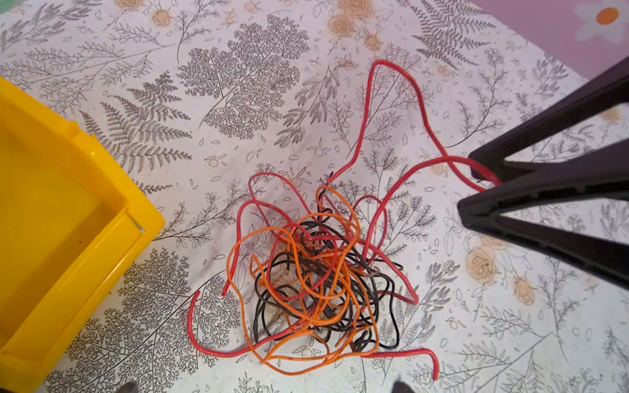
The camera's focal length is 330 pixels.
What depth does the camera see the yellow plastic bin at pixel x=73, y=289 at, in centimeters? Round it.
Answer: about 17 centimeters
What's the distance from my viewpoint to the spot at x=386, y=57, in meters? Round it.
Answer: about 0.37 meters
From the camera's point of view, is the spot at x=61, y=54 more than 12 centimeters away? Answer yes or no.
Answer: yes
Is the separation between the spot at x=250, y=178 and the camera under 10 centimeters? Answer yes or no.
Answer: no
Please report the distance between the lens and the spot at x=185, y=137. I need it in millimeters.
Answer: about 276 millimeters
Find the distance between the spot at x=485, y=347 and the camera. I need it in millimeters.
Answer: about 275 millimeters
